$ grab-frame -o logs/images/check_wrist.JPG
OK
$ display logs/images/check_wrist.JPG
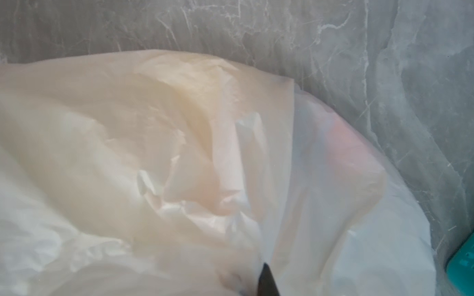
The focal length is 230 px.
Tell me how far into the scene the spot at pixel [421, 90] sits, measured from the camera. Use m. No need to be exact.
Approx. 0.25 m.
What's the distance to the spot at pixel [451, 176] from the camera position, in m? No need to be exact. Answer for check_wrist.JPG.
Approx. 0.26 m.
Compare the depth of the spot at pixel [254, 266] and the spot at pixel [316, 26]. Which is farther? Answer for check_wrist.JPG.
The spot at pixel [316, 26].
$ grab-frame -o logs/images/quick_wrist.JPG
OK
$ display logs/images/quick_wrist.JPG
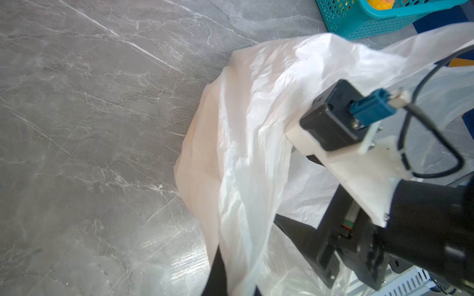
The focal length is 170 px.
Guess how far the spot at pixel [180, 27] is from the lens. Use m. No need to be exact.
Approx. 0.35 m.
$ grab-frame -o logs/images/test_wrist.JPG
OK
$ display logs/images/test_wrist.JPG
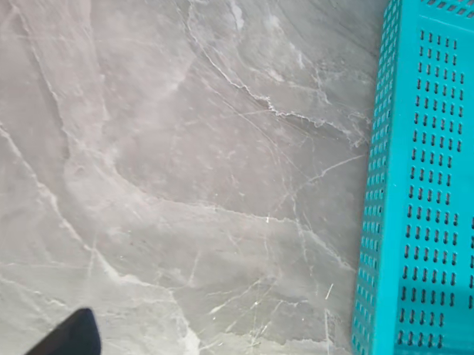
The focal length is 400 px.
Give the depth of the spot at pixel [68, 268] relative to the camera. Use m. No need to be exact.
Approx. 0.30 m.
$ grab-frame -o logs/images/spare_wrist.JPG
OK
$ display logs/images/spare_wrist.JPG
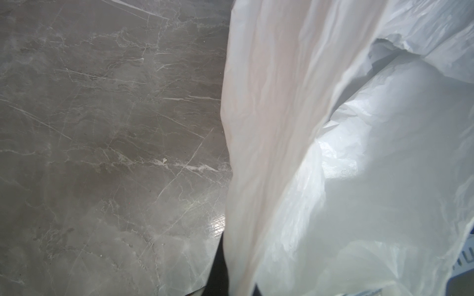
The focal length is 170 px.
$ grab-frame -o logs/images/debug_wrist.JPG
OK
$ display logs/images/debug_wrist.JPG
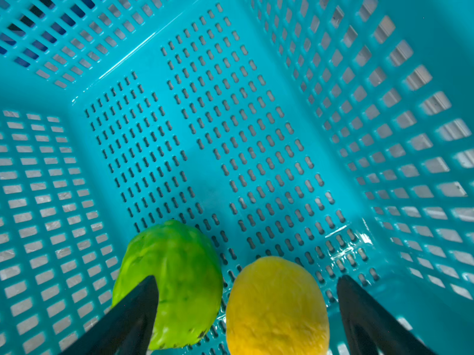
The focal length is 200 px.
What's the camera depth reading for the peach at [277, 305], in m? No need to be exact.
Approx. 0.10 m.
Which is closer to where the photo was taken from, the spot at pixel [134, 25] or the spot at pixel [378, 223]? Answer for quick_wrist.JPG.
The spot at pixel [378, 223].
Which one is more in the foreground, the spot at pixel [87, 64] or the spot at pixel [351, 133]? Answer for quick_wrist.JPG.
The spot at pixel [351, 133].
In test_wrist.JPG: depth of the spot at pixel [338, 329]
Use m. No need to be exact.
Approx. 0.32 m.
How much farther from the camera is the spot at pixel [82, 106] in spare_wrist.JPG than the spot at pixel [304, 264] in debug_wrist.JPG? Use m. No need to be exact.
0.11 m.
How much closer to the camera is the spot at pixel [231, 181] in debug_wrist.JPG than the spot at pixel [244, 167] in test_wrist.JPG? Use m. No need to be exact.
0.14 m.
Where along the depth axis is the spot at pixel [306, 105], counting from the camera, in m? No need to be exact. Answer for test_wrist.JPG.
Approx. 0.32 m.
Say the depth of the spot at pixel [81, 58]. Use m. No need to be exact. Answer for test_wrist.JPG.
Approx. 0.31 m.
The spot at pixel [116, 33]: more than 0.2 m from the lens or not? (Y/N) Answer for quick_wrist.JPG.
Y.
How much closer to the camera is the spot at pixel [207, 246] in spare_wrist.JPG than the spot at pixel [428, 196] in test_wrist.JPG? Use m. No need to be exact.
0.07 m.
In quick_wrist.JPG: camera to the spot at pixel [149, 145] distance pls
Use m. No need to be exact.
Approx. 0.30 m.
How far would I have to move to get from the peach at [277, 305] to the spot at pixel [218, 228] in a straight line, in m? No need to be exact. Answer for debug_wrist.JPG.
Approx. 0.08 m.
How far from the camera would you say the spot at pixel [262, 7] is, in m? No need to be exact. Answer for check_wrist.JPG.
Approx. 0.23 m.
